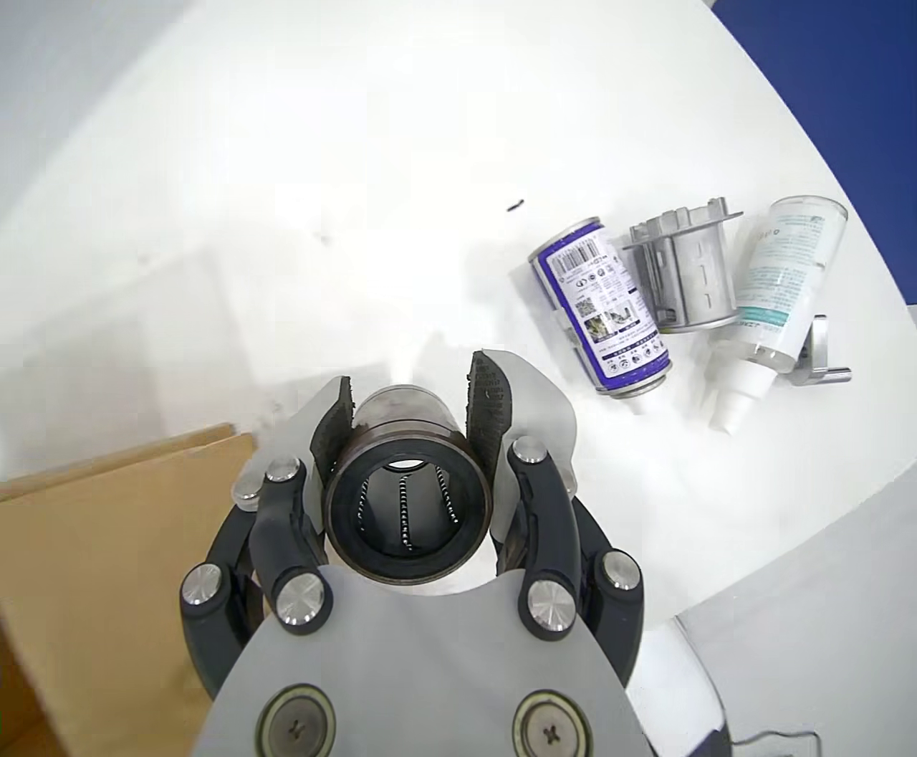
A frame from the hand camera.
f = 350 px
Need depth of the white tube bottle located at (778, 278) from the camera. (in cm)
around 17 centimetres
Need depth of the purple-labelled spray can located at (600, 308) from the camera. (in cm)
around 18 centimetres
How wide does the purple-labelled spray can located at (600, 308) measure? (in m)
around 0.04 metres
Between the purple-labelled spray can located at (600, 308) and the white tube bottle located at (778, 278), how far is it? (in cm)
around 10 centimetres
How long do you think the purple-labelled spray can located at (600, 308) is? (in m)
around 0.10 metres
